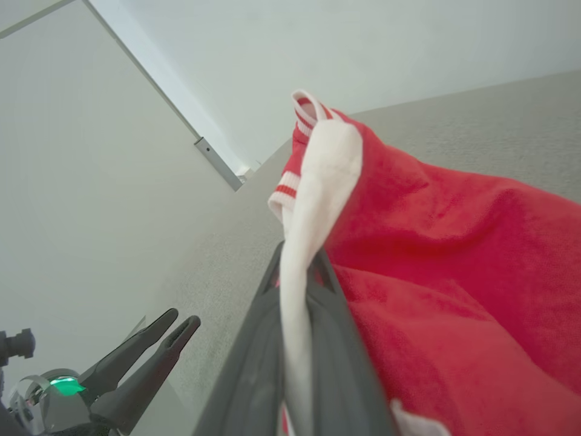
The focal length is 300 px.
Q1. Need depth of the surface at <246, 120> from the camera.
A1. 91.7 centimeters

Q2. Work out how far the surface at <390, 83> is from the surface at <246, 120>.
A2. 46.6 centimeters

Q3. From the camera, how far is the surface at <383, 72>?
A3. 57.8 centimeters

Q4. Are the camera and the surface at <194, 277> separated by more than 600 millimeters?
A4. no

